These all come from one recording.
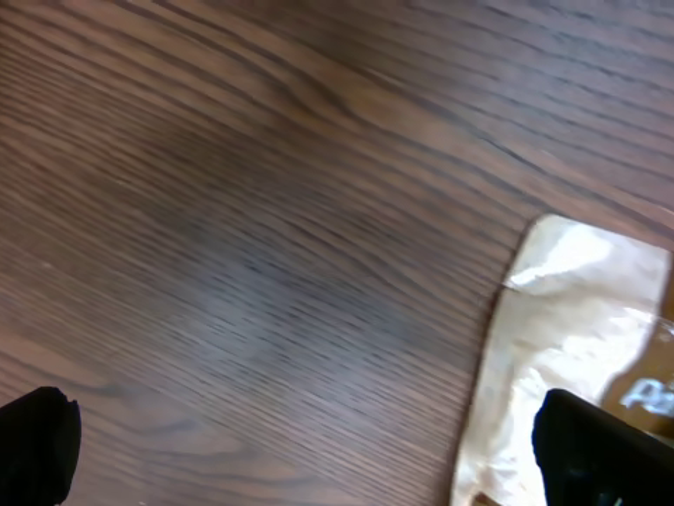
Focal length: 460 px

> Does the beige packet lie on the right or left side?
right
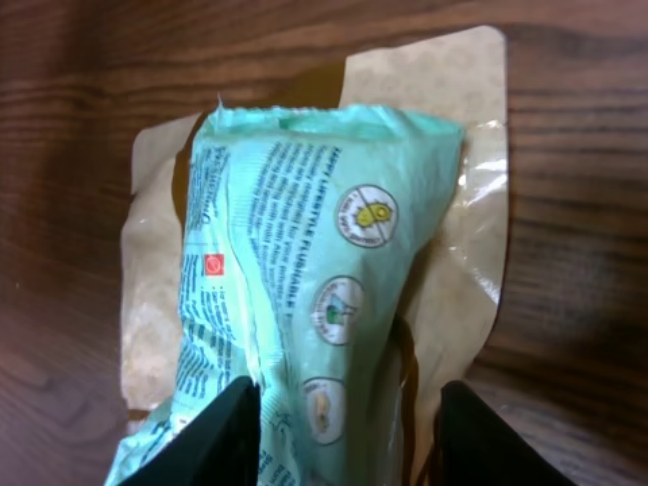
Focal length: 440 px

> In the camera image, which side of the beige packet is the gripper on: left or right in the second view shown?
left
